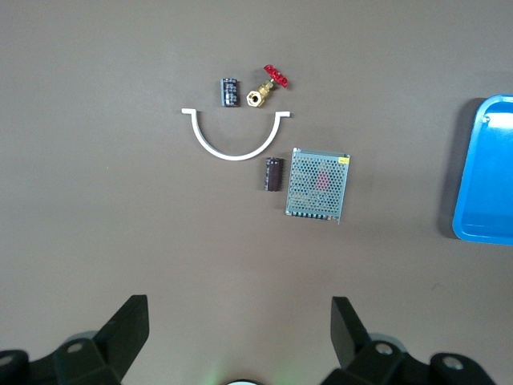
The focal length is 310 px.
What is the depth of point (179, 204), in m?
0.625
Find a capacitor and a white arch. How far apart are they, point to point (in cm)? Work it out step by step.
Capacitor: pixel (275, 173), depth ≈ 57.8 cm
White arch: pixel (233, 157), depth ≈ 57.8 cm
Gap in the image plane ≈ 8.3 cm
Depth gap = 57.8 − 57.8 = 0.0 cm
Total distance = √(gap in the image plane² + depth gap²) = √(8.3² + 0.0²) = 8.3 cm
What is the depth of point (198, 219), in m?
0.630
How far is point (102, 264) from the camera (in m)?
0.662
